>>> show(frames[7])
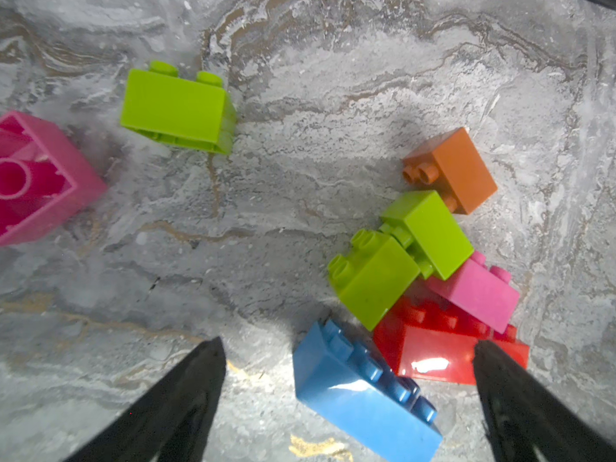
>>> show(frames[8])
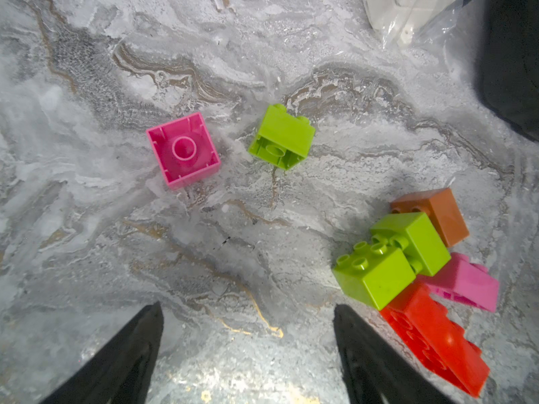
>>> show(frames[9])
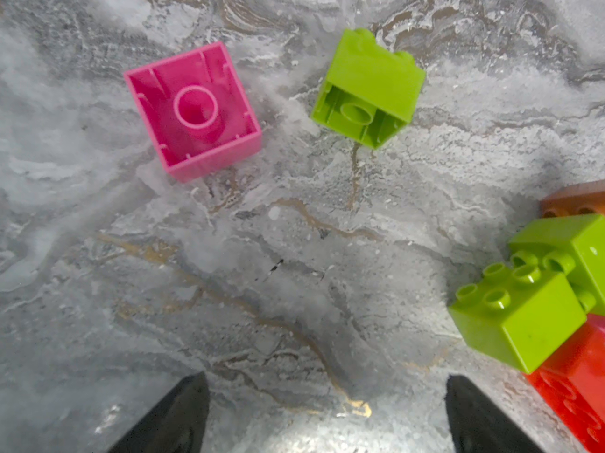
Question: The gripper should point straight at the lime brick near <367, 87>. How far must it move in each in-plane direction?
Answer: Just 1.3 centimetres to the right and 7.8 centimetres up.

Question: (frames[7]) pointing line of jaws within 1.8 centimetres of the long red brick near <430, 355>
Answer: nope

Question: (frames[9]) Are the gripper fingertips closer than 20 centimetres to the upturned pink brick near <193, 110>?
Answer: yep

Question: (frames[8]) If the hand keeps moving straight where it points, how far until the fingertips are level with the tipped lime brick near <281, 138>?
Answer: Close to 6.6 centimetres.

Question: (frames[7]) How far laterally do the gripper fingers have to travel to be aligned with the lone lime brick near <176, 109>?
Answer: 6.1 centimetres to the left or so.

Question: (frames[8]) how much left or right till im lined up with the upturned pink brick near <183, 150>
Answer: I'd say 3.7 centimetres to the left.

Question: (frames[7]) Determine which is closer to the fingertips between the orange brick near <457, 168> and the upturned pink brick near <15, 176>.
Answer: The orange brick, it's closer.

